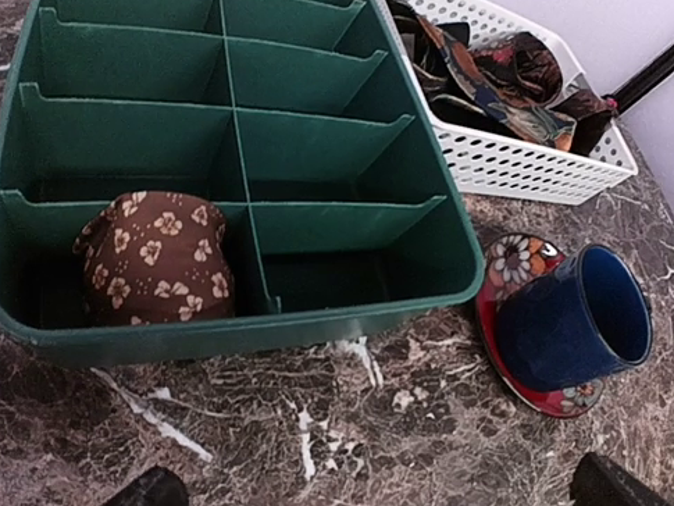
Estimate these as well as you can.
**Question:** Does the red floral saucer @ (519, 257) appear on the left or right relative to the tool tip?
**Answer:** Right for the red floral saucer.

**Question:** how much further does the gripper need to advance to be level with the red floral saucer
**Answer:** The red floral saucer is 11.4 inches ahead.

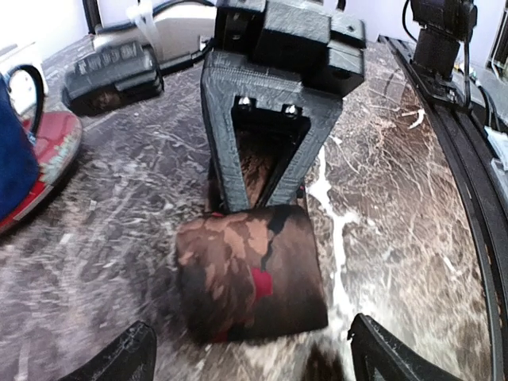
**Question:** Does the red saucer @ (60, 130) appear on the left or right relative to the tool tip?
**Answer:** Left for the red saucer.

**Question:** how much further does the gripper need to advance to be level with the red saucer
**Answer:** The red saucer is 5.8 inches ahead.

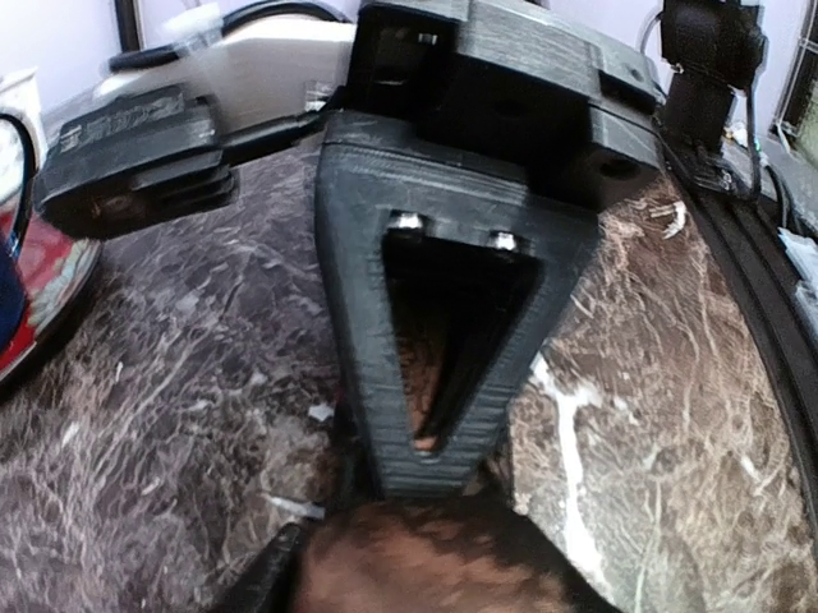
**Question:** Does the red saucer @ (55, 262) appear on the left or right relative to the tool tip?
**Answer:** Left for the red saucer.

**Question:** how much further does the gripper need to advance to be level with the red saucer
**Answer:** The red saucer is 3.9 inches ahead.

